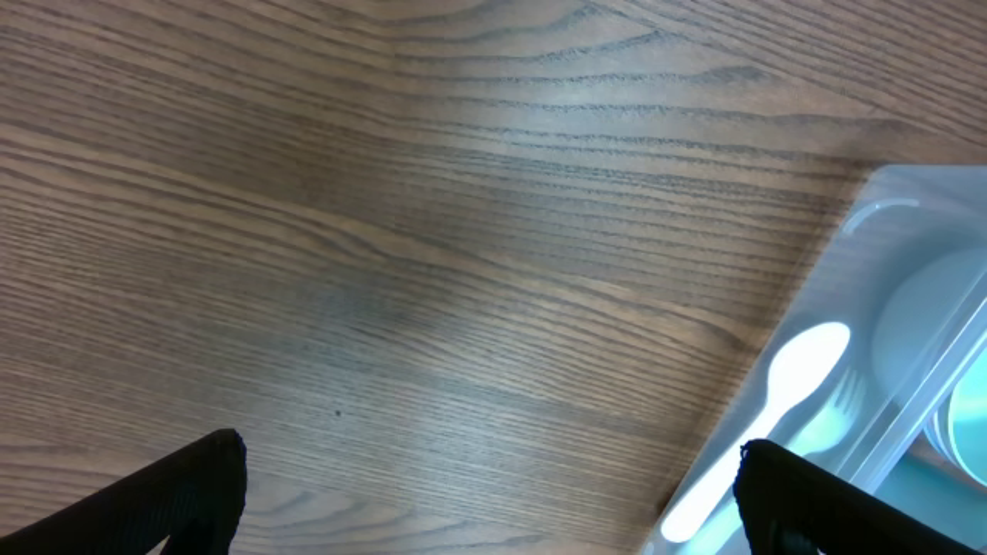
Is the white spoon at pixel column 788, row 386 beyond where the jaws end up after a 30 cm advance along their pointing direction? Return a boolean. False
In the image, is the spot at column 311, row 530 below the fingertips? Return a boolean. True.
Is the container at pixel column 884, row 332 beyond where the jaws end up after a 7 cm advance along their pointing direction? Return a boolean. True
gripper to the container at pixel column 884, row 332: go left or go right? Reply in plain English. From the hand's current position, the container at pixel column 884, row 332 is to the right.
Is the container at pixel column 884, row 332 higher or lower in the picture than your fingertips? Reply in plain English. The container at pixel column 884, row 332 is higher in the picture.
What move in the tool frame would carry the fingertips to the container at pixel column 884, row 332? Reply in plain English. The TCP reaches the container at pixel column 884, row 332 after a tool-frame translation of 21.5 cm right, 7.4 cm down and 16.3 cm forward.
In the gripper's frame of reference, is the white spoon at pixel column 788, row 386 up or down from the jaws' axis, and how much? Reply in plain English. The TCP, moving up or down in the gripper's frame to center on the white spoon at pixel column 788, row 386, needs to go 10.7 cm down.
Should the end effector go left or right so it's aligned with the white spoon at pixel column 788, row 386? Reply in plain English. Horizontally, the white spoon at pixel column 788, row 386 is offset from the gripper to the right.
